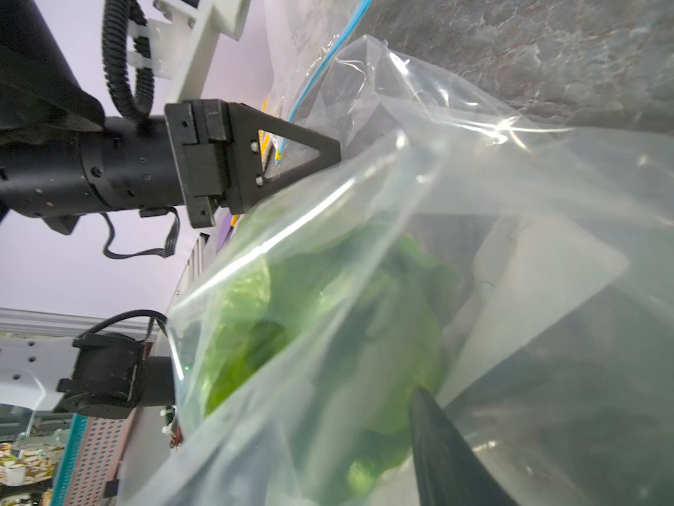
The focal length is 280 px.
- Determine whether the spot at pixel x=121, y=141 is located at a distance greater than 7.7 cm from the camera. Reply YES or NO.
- YES
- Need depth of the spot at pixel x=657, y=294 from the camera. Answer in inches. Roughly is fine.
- ~3 in
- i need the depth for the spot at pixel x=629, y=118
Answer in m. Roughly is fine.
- ~0.10 m
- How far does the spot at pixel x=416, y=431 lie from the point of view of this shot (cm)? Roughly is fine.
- ~9 cm
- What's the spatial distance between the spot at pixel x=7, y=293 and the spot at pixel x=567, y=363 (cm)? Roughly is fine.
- ~88 cm
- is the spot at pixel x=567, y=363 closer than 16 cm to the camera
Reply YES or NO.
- YES
